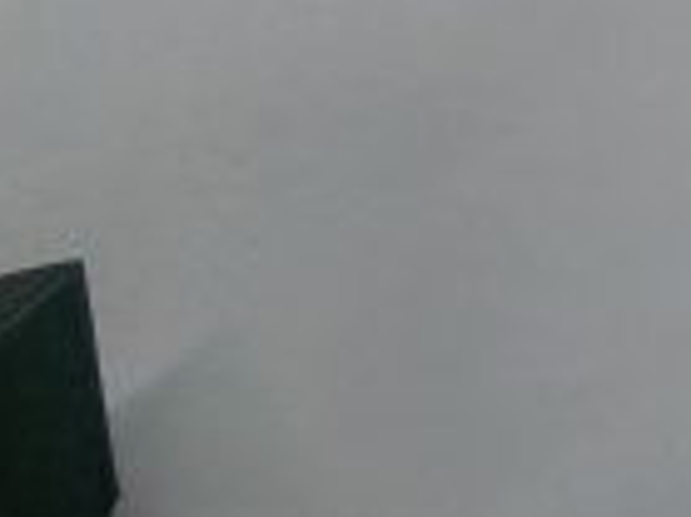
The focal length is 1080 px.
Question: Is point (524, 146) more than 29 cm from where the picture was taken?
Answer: no

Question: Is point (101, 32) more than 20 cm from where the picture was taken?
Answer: no

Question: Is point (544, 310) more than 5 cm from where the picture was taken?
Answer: yes

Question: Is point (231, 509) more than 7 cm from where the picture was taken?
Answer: yes

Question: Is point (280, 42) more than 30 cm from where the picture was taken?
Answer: no

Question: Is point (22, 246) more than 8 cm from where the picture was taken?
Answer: yes

